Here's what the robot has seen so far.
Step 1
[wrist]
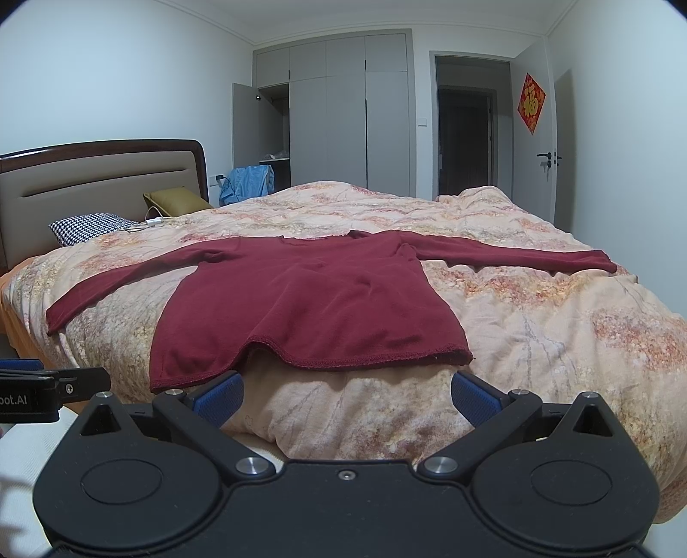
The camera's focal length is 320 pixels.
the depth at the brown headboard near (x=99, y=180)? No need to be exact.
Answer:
Relative to the camera, the brown headboard near (x=99, y=180) sits at a depth of 1.3 m.
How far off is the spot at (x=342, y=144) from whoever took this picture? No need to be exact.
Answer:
The spot at (x=342, y=144) has a depth from the camera of 2.9 m.
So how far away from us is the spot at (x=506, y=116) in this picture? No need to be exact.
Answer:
The spot at (x=506, y=116) sits 3.3 m from the camera.
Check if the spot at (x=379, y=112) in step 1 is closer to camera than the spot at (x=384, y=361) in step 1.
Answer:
no
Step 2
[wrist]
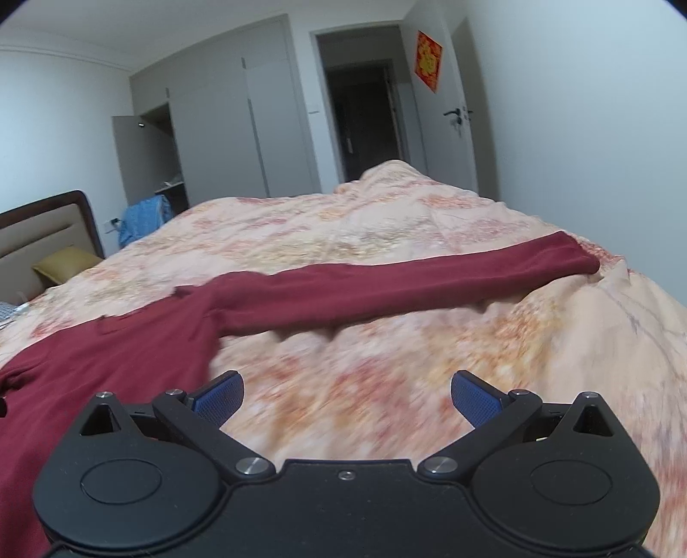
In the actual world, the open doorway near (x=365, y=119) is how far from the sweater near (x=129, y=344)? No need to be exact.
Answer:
A straight line from the open doorway near (x=365, y=119) to the sweater near (x=129, y=344) would be 4.2 m long.
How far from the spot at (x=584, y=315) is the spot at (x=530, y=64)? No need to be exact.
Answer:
Between the spot at (x=530, y=64) and the spot at (x=584, y=315), the distance is 1.9 m.
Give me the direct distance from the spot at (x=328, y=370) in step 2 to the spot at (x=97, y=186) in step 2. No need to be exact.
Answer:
The estimated distance from the spot at (x=97, y=186) in step 2 to the spot at (x=328, y=370) in step 2 is 2.9 m.
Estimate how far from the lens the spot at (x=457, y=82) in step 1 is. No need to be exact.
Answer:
From the lens, the spot at (x=457, y=82) in step 1 is about 3.3 m away.
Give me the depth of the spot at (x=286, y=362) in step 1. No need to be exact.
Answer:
The camera is separated from the spot at (x=286, y=362) in step 1 by 0.3 m.
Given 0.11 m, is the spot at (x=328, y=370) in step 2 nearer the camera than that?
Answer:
no
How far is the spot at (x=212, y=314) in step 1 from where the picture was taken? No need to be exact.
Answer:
The depth of the spot at (x=212, y=314) in step 1 is 0.4 m.
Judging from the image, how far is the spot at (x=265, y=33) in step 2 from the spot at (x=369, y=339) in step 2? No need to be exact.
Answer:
The real-world distance between the spot at (x=265, y=33) in step 2 and the spot at (x=369, y=339) in step 2 is approximately 3.1 m.
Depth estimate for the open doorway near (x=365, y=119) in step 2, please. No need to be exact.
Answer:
The distance from the camera to the open doorway near (x=365, y=119) in step 2 comes out to 3.8 m.
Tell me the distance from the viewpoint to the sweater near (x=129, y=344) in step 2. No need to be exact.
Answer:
The distance from the camera to the sweater near (x=129, y=344) in step 2 comes out to 0.3 m.
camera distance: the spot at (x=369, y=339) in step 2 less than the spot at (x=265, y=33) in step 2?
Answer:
yes
